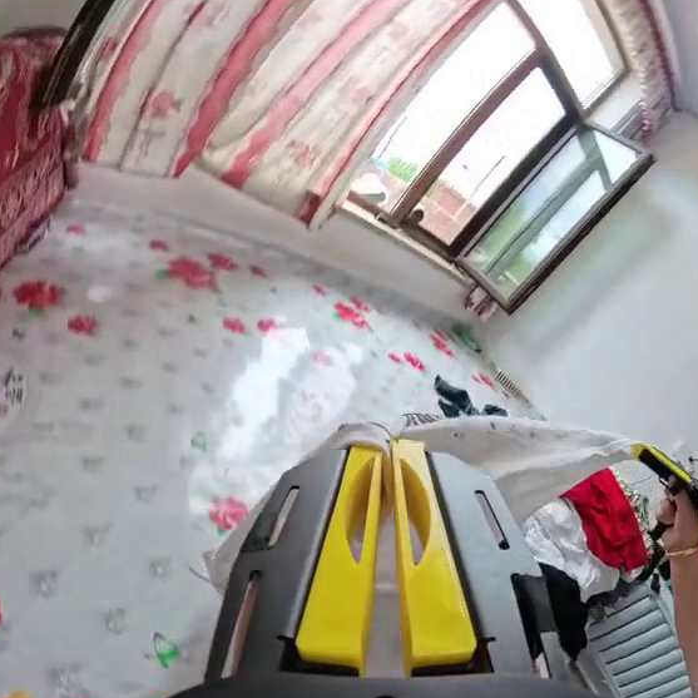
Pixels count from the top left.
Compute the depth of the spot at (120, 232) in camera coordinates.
Close to 1.09 metres.
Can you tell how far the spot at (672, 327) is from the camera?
About 1.46 metres from the camera.
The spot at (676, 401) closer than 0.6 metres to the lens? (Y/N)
N
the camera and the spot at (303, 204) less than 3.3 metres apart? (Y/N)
Y
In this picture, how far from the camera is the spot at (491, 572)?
I'd say 0.06 metres.
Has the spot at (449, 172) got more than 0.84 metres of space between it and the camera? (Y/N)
Y
